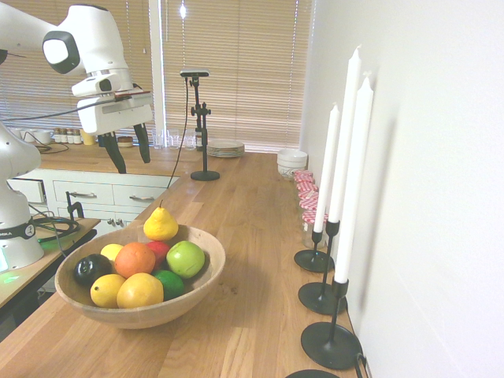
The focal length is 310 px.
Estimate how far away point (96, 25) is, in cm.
61.5
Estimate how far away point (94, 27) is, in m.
0.614
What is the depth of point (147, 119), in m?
0.772
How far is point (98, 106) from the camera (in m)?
0.626
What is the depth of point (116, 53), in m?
0.649
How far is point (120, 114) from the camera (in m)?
0.687
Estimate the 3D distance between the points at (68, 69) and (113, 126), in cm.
15.4
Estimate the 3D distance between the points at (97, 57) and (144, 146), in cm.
21.9
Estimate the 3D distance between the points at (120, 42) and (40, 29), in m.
0.273
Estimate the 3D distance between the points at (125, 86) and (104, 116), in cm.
8.4
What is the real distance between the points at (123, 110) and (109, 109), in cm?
3.7
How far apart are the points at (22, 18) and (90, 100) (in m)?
0.341
